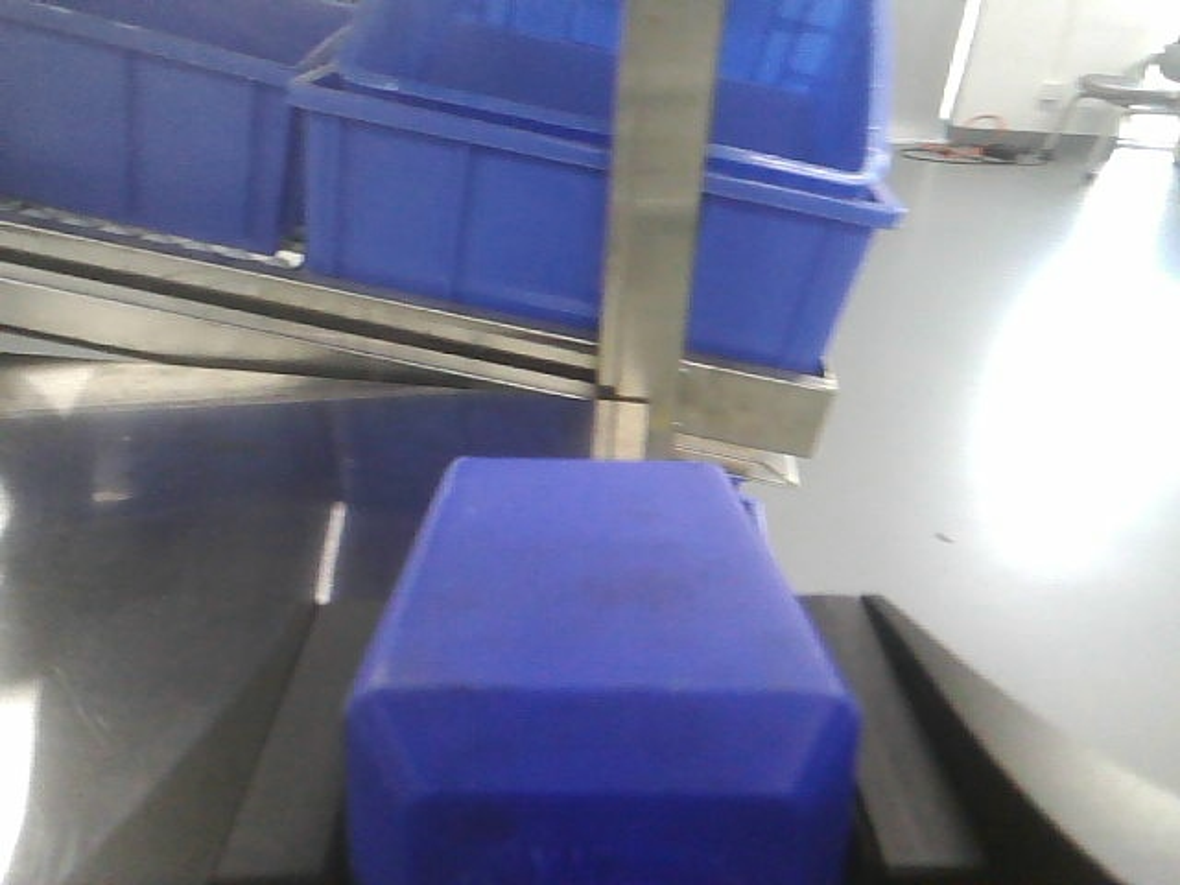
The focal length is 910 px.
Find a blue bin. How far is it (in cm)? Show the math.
Location: (600, 696)
Endpoints: (360, 672), (836, 672)
Size in pixels = 836 - 360 = 476 px
Actual size ~ 3.9 cm
Depth = focal length * actual size / size in pixels = 910 * 3.9 / 476 = 7.5 cm
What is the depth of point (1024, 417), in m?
2.26
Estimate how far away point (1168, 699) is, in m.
1.45
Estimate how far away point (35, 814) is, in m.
0.37
